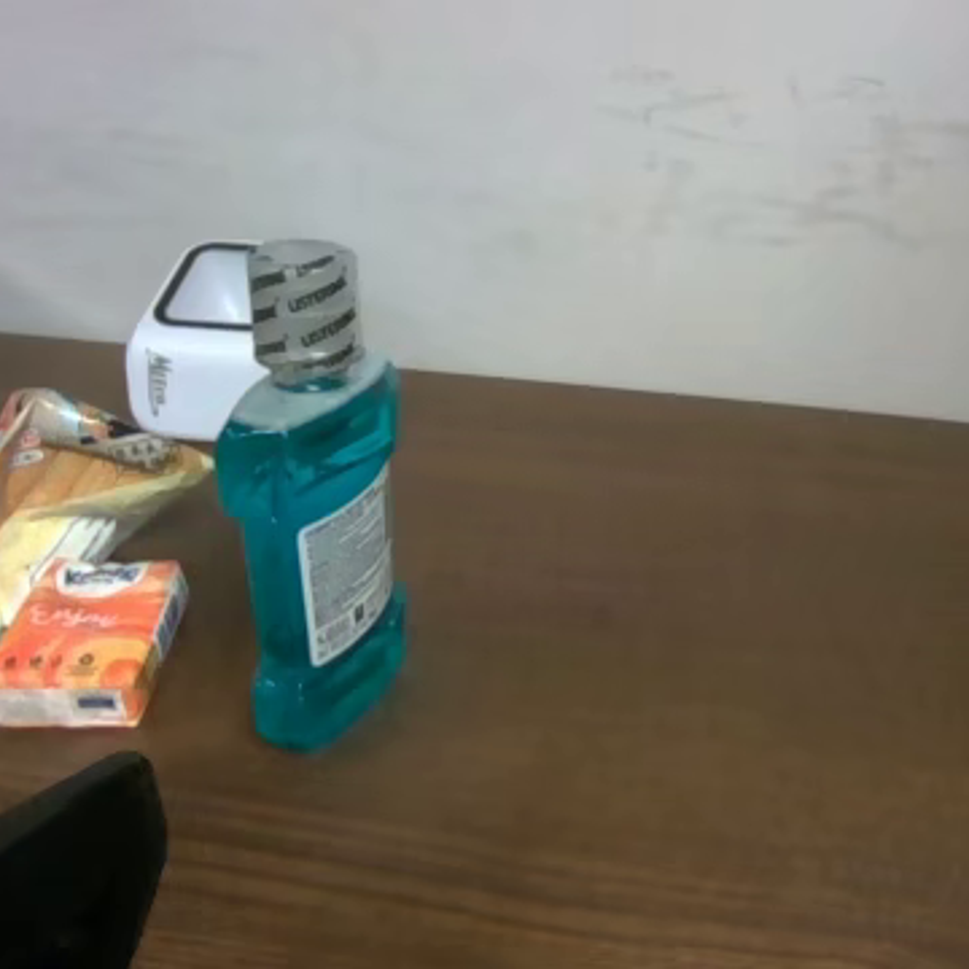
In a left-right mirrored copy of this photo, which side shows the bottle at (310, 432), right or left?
Right.
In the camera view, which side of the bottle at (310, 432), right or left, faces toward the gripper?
Right.
